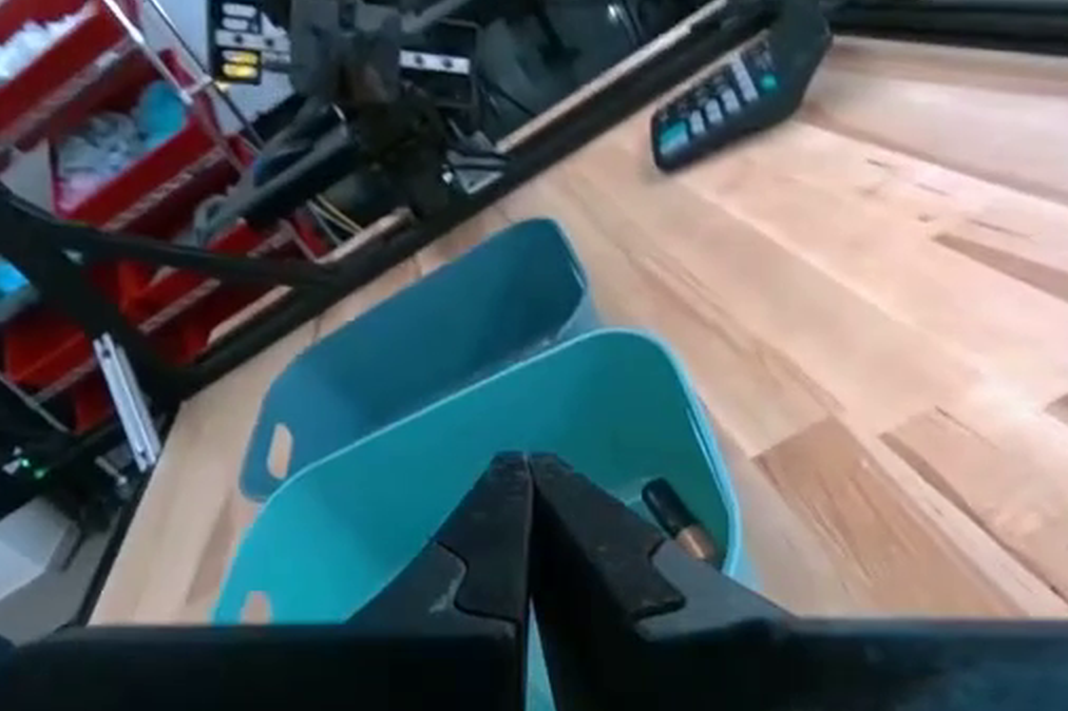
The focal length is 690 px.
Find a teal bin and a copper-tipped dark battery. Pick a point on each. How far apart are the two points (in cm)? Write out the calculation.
Teal bin: at (501, 302), depth ≈ 42.7 cm
Copper-tipped dark battery: at (674, 509), depth ≈ 27.4 cm
Offset across the image ≈ 11.5 cm
Depth offset = 42.7 − 27.4 = 15.3 cm
Straight-line distance = √(offset across the image² + depth offset²) = √(11.5² + 15.3²) = 19.1 cm
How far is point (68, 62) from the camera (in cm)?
201.4
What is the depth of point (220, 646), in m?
0.034
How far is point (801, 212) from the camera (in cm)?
40.8
